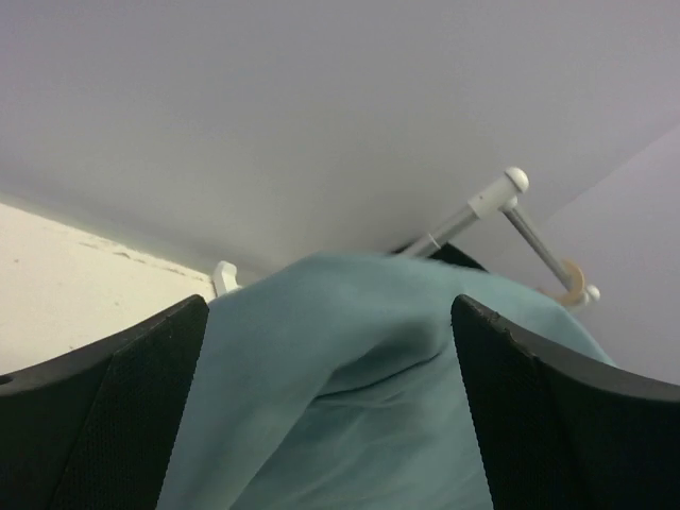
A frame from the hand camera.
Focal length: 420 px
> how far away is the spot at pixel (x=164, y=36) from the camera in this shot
43 centimeters
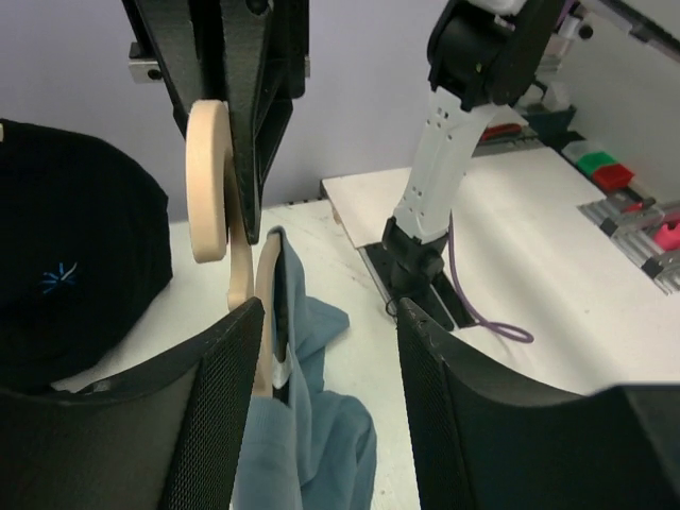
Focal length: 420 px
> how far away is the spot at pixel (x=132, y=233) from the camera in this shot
52 centimeters
